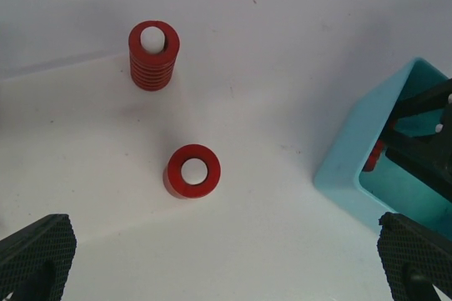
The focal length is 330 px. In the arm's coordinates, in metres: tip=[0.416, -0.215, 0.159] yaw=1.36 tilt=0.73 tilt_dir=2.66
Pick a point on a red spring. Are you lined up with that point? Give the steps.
Red spring: pixel (193, 170)
Spot straight below the gripper: (175, 218)
Gap right in the image ≈ 0.002 m
Gap up in the image ≈ 0.027 m
Image right, in the arm's axes = (cos(yaw), sin(yaw)) = (cos(1.36), sin(1.36)) = (0.209, 0.978)
Image up, in the arm's axes = (-sin(yaw), cos(yaw)) = (-0.978, 0.209)
Move = gap right · image right + gap up · image up = 0.002 · (0.209, 0.978) + 0.027 · (-0.978, 0.209) = (-0.026, 0.008) m
New position = tip + move = (0.416, -0.215) + (-0.026, 0.008) = (0.390, -0.207) m
Distance to move = √((-0.026)² + 0.008²) = 0.027 m
Lined up (within 0.02 m)? 0.027 ≥ 0.02, so no
